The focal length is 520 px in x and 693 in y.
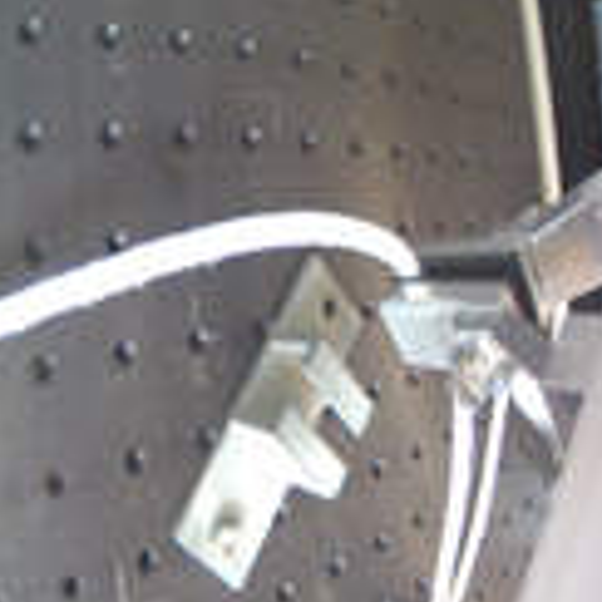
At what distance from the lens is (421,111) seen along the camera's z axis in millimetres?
231

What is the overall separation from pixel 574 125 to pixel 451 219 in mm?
636

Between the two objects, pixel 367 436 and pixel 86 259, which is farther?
pixel 367 436

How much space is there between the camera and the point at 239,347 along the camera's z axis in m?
0.17

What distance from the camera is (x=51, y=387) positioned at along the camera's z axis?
136mm

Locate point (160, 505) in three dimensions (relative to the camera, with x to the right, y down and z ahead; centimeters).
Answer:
(-4.4, 4.8, 15.4)

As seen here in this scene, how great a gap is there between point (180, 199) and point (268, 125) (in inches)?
1.61

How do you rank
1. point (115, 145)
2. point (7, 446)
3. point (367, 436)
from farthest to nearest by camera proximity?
point (367, 436) > point (115, 145) > point (7, 446)

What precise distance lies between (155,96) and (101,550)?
0.11 m

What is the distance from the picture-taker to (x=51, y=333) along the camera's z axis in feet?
0.45

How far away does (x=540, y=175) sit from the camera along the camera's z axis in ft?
0.99

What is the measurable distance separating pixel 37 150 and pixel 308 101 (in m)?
0.10

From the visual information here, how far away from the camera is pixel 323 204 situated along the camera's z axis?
0.20 meters

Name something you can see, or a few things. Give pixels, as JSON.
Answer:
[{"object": "cable", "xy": [185, 254]}]

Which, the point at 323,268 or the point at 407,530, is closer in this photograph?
the point at 323,268

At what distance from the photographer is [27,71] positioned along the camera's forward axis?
0.13 m

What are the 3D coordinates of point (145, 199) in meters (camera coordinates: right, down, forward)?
(-0.048, -0.023, 0.154)

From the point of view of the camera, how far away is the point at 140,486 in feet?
0.49
